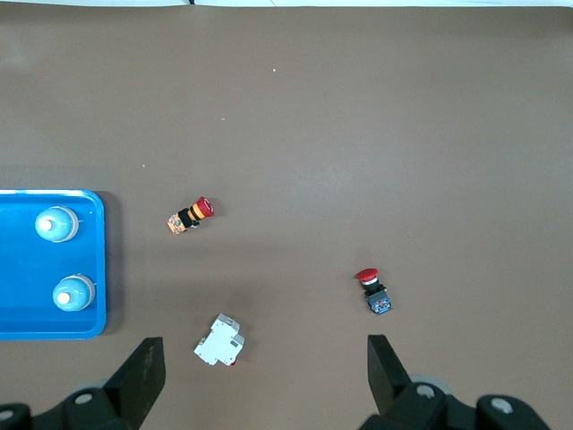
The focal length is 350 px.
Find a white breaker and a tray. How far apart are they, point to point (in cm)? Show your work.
White breaker: at (219, 340), depth ≈ 60.8 cm
Tray: at (18, 329), depth ≈ 61.9 cm
Difference in the image plane ≈ 36.7 cm
Depth difference = 61.9 − 60.8 = 1.1 cm
Distance = √(difference in the image plane² + depth difference²) = √(36.7² + 1.1²) = 36.7 cm
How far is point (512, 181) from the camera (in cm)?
64.0
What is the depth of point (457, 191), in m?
0.64
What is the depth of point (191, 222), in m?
0.61
